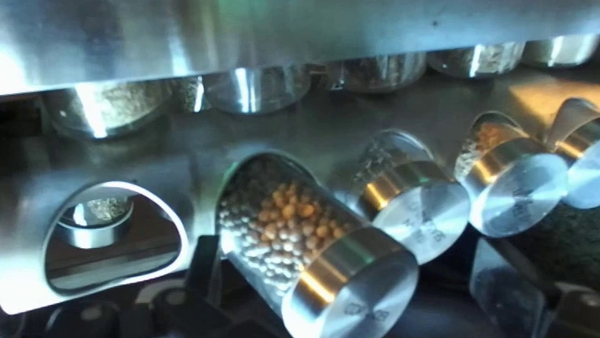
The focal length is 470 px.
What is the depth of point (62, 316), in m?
0.106
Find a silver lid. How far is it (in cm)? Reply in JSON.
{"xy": [356, 289], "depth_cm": 12.8}
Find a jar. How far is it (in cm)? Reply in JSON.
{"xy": [327, 269], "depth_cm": 12.9}
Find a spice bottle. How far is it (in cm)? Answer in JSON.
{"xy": [481, 61], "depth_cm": 18.3}
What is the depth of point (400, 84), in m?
0.175
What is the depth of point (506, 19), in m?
0.161
